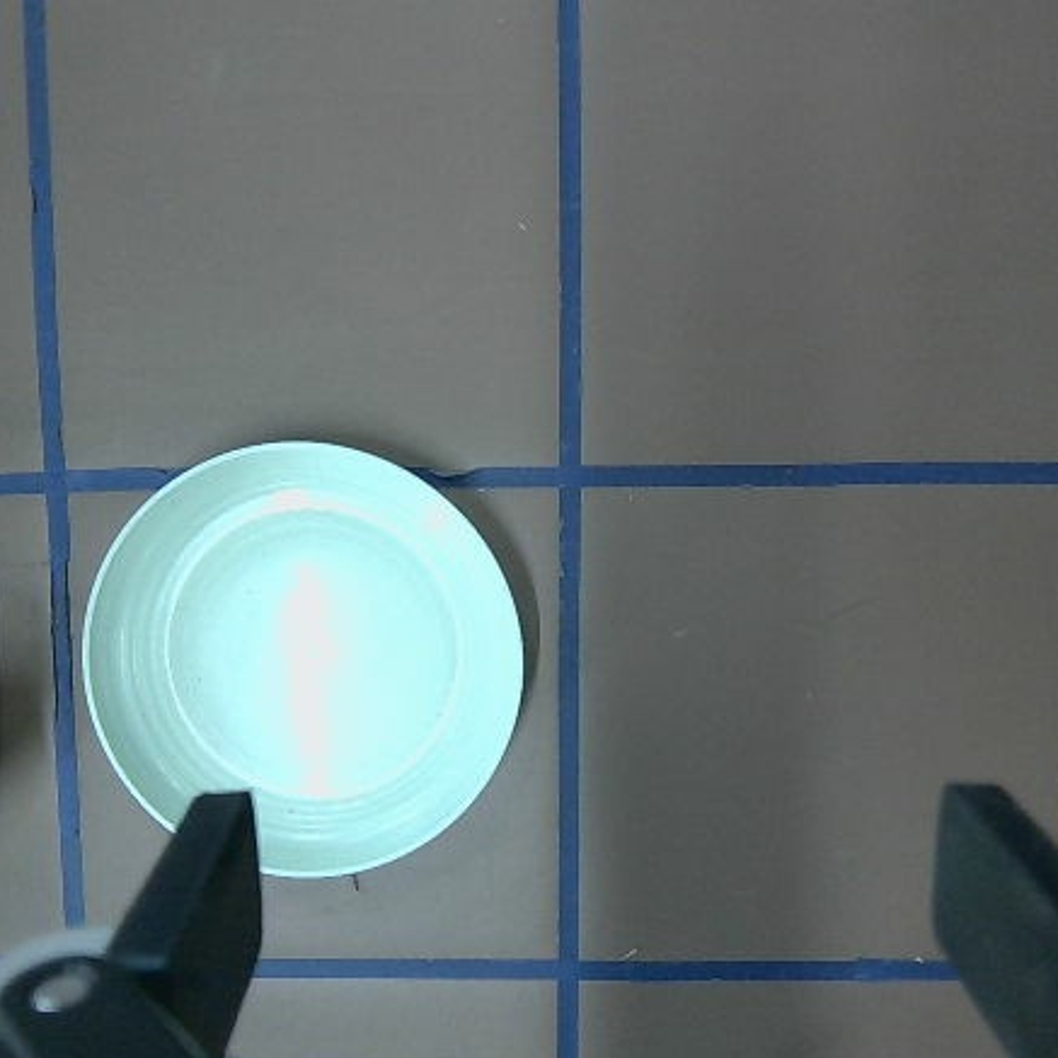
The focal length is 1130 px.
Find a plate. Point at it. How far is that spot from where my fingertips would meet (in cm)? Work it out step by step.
Where the fingertips would meet: pixel (594, 813), depth ≈ 15.9 cm
Plate: pixel (303, 633), depth ≈ 52.3 cm
Forward = object depth - fingertip depth = 52.3 - 15.9 = 36.4 cm
Right of the fingertips ≈ -10.8 cm
Down from the fingertips ≈ 0.5 cm
Distance = √(forward² + right² + down²) = √(36.4² + (-10.8)² + 0.5²) = 38.0 cm
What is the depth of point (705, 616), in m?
0.522
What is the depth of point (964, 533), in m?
0.516
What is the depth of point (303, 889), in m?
0.541
